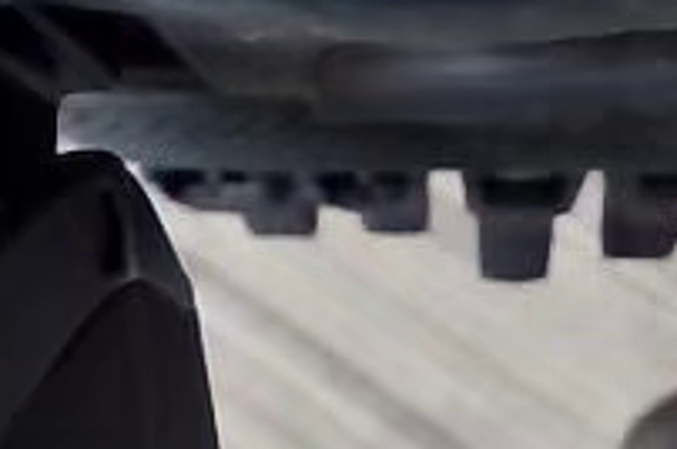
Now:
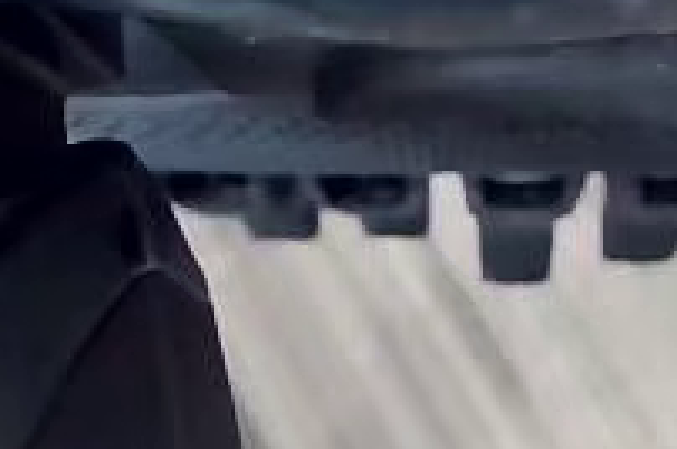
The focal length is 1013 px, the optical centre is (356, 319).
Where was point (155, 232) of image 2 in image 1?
on the gripper
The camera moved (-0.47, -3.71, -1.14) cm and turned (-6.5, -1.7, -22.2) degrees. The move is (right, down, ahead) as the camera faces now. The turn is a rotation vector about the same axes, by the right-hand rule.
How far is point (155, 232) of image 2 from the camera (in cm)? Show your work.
Match in image 1: it moves with the camera, so can't triangulate
Estimated depth ≈ 6.7 cm
